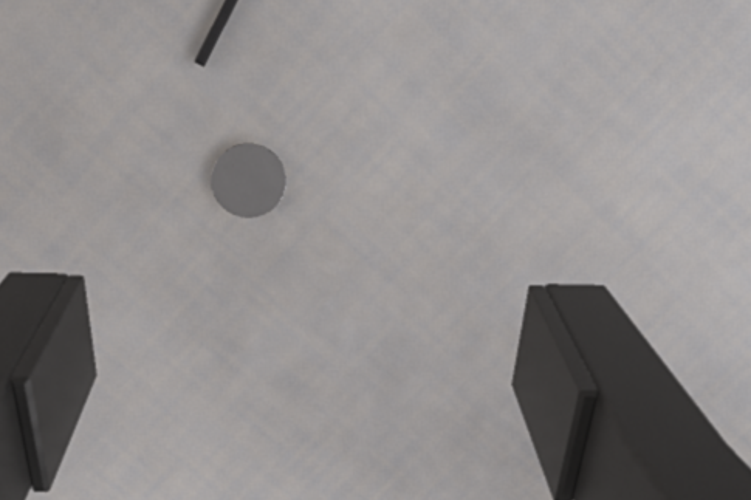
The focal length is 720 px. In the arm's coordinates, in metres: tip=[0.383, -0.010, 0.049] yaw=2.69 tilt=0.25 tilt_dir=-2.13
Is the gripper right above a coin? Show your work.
Coin: pixel (248, 180)
Spot straight below the gripper: (297, 177)
Offset right in the picture ≈ -0.014 m
Offset up in the picture ≈ 0.000 m
Picture right, in the arm's axes = (cos(yaw), sin(yaw)) = (cos(2.69), sin(2.69)) = (-0.900, 0.436)
Picture up, in the arm's axes = (-sin(yaw), cos(yaw)) = (-0.436, -0.900)
Move = offset right · picture right + offset up · picture up = -0.014 · (-0.900, 0.436) + 0.000 · (-0.436, -0.900) = (0.013, -0.006) m
New position = tip + move = (0.383, -0.010) + (0.013, -0.006) = (0.396, -0.016) m
Distance to move = √(0.013² + (-0.006)²) = 0.014 m
Lined up (within 0.02 m)? 0.014 < 0.02, so yes
